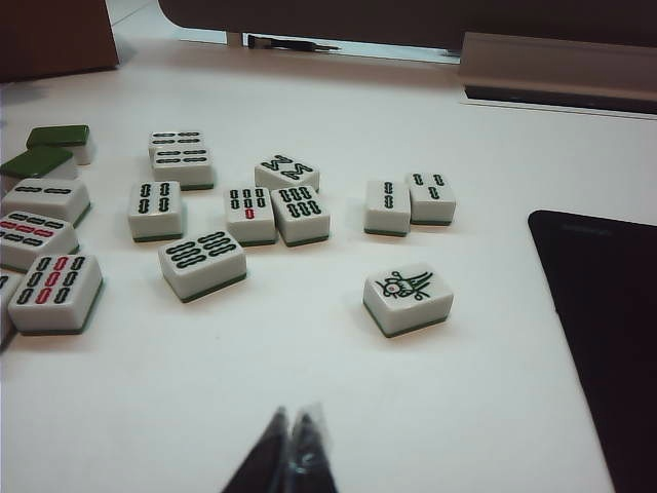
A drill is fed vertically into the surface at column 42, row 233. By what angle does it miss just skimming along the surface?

about 89 deg

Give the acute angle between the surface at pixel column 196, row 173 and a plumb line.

about 5 deg

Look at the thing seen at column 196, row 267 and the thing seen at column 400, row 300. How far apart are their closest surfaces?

about 76 millimetres

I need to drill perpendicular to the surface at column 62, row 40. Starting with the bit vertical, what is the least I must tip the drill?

about 83 deg

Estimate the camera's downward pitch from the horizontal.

about 38 deg

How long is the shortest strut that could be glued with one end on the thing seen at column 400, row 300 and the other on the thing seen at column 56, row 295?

about 154 millimetres

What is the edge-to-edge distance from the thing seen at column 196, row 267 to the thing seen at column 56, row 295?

about 33 millimetres

